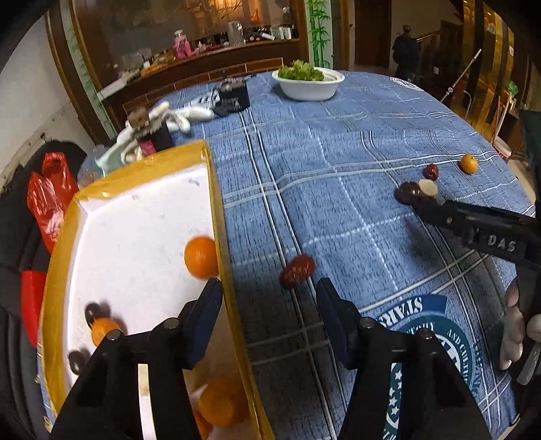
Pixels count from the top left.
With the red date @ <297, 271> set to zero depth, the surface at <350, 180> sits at 6.4 centimetres.
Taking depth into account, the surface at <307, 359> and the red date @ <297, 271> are 6.7 centimetres apart.
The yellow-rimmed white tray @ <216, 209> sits 17.5 centimetres from the camera.
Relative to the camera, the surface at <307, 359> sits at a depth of 12.3 centimetres.
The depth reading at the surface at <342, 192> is 20.9 centimetres.
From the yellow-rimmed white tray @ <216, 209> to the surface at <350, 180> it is 14.7 centimetres.
